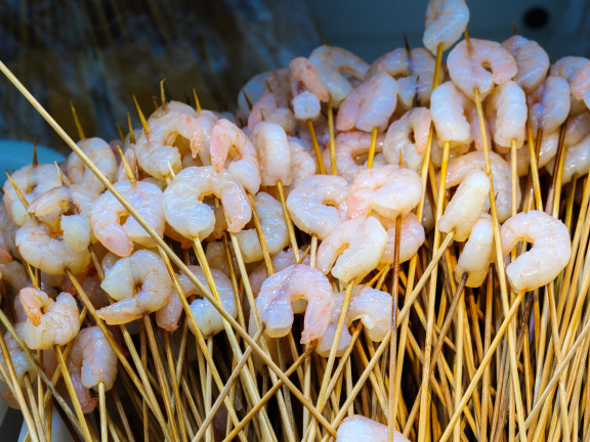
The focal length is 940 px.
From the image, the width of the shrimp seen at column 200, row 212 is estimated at 0.040 m.
